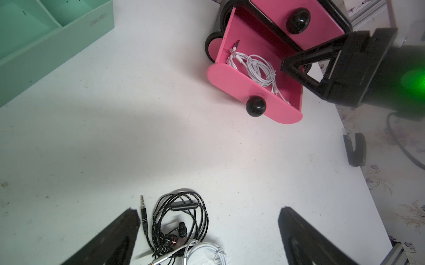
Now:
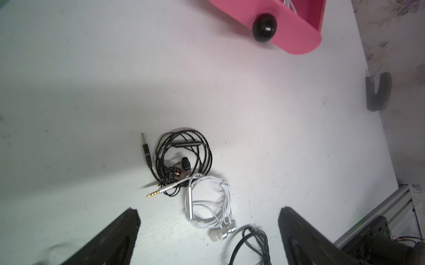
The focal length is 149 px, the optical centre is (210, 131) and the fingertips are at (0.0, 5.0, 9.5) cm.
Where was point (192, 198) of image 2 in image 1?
out of view
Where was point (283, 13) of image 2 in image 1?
[271, 97]
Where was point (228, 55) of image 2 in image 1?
[224, 119]
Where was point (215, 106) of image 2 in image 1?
[213, 166]
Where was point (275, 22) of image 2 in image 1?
[265, 102]
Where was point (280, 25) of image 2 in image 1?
[269, 105]
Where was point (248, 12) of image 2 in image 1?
[242, 92]
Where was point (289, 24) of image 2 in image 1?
[276, 104]
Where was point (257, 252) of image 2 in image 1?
out of view
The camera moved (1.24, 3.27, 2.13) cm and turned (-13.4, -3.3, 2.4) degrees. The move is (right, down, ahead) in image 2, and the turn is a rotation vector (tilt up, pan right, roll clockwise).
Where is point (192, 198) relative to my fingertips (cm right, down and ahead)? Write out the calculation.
Same point in image 1: out of view, so can't triangulate
Depth ≈ 20.6 cm
Right of the camera ≈ -2.4 cm
Down from the camera ≈ 8.7 cm
From the fingertips = (right, down, depth) - fingertips = (-2.4, 8.7, 20.6) - (0.0, 5.0, 9.5) = (-2.4, 3.7, 11.1) cm
Between the fingers? no
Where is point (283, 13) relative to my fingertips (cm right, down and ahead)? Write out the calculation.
Same point in image 1: (271, 97)
Lens distortion: small, but non-square pixels can throw off triangulation
Depth ≈ 18.0 cm
Right of the camera ≈ 8.9 cm
Down from the camera ≈ -13.4 cm
From the fingertips = (right, down, depth) - fingertips = (8.9, -13.4, 18.0) - (0.0, 5.0, 9.5) = (8.9, -18.4, 8.5) cm
Between the fingers? no
